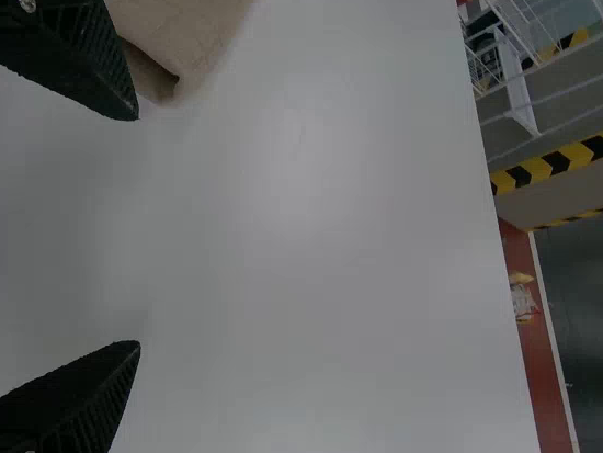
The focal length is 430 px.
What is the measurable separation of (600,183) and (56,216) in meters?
2.685

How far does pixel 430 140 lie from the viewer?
55.4 cm

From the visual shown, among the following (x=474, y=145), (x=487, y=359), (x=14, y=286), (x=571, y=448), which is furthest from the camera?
(x=571, y=448)

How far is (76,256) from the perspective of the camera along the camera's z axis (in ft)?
0.763

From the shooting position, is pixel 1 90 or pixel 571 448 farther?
pixel 571 448

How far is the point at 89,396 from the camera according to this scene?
12.3 cm

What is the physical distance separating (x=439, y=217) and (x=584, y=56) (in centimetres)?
219.5

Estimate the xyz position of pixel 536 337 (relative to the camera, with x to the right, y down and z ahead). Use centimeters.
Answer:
(142.4, 67.3, 256.4)

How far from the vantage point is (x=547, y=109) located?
7.066 feet

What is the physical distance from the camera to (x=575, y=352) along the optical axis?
115.07 inches

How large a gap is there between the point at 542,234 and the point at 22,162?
3533 mm

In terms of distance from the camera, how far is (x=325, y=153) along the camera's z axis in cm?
40.5

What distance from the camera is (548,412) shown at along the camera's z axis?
2.371m

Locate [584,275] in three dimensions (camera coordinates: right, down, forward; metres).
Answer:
(2.396, 0.418, 3.568)

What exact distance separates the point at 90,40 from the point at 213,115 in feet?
0.651

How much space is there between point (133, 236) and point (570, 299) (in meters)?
3.638

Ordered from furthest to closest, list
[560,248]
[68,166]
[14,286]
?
[560,248] → [68,166] → [14,286]

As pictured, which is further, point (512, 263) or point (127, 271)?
point (512, 263)

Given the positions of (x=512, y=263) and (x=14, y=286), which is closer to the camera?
(x=14, y=286)

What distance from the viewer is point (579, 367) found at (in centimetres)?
287.9

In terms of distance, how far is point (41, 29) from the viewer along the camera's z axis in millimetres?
112

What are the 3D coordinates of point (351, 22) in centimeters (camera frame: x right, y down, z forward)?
(6.0, -24.6, 51.7)

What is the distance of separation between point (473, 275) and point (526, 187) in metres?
2.093
